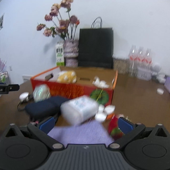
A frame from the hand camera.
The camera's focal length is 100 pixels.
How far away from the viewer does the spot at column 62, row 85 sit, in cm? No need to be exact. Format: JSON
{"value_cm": 31}
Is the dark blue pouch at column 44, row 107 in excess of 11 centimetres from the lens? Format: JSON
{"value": true}
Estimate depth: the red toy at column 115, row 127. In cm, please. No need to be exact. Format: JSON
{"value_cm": 18}
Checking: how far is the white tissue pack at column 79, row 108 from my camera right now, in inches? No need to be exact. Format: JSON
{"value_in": 9}
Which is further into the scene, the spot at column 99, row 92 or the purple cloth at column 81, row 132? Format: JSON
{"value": "spot at column 99, row 92"}
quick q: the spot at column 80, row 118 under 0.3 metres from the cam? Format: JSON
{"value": true}
